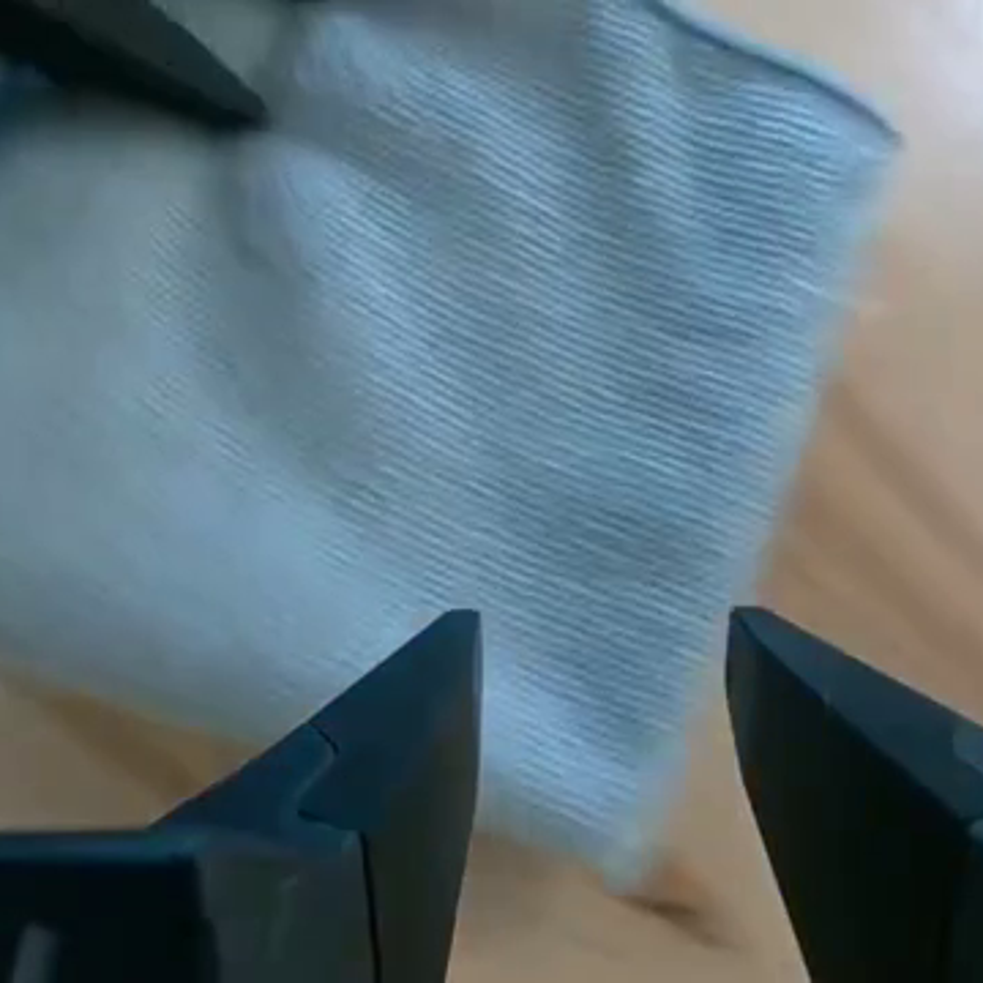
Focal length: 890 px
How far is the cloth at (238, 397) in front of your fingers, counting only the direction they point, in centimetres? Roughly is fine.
Around 6 centimetres
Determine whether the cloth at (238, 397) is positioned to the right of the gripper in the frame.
No
